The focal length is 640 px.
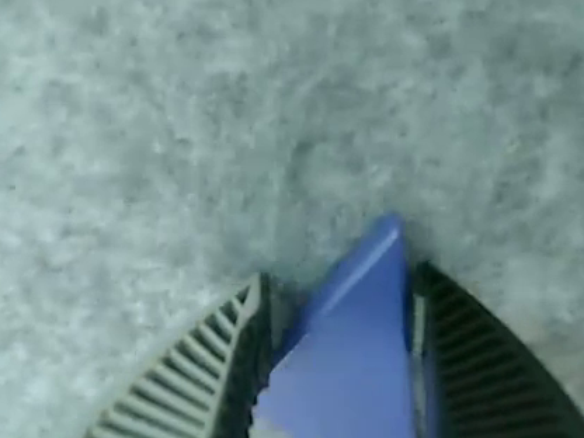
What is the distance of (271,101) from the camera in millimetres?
99

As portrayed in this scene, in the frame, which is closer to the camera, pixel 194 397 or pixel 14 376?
pixel 194 397

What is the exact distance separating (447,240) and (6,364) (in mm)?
85

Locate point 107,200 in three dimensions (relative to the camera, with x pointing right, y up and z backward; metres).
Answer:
(-0.030, 0.003, -0.107)

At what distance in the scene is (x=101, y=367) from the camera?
0.405ft

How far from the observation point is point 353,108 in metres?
0.100

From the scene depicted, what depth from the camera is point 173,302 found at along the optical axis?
116 mm

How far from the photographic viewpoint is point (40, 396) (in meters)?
0.127

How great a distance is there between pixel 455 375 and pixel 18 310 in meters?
0.078

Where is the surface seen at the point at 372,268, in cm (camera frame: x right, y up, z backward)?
(1.3, -0.8, -10.5)

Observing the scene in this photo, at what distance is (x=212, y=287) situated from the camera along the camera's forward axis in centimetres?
11.4

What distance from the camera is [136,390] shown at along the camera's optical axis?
0.307ft

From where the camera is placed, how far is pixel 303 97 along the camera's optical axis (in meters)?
0.099

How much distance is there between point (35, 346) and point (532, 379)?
88 millimetres

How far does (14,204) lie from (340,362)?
0.061 metres

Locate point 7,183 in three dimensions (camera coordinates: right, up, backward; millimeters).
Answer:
(-46, 6, -107)

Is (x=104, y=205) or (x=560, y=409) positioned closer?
(x=560, y=409)

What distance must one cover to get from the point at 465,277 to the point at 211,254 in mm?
45

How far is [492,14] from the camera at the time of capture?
0.095 metres

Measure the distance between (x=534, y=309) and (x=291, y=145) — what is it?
0.054 m

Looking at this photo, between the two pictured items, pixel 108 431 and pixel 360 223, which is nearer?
pixel 108 431
